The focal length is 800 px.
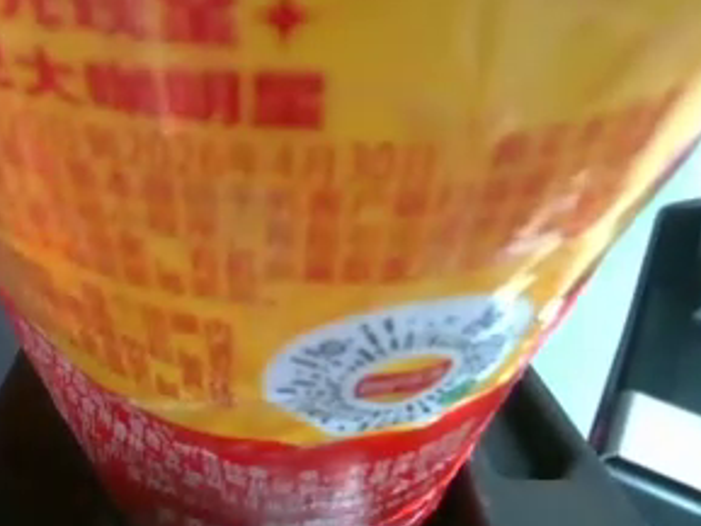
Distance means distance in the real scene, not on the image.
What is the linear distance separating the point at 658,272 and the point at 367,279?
0.566m

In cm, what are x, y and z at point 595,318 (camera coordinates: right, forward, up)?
(16.1, 57.9, -3.8)

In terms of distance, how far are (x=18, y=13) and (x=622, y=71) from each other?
2.7cm

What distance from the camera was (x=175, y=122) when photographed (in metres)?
0.036

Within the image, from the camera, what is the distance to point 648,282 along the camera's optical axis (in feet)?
1.868

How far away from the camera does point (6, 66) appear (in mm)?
35

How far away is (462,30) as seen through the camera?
0.113 ft

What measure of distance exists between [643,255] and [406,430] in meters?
0.586

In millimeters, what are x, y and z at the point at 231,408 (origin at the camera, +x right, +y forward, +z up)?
(-8, 54, -10)

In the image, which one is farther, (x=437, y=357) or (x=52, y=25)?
(x=437, y=357)

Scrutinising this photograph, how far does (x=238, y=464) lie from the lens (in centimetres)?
6.0

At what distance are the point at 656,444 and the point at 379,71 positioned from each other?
47.9 centimetres

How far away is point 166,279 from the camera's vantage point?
44 millimetres

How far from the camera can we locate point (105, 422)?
60 millimetres

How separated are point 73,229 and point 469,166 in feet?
0.069

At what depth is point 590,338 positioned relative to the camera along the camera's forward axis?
0.566m

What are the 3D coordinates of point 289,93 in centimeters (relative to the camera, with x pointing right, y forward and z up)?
(-0.3, 3.5, 0.7)

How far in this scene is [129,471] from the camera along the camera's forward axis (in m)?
0.066
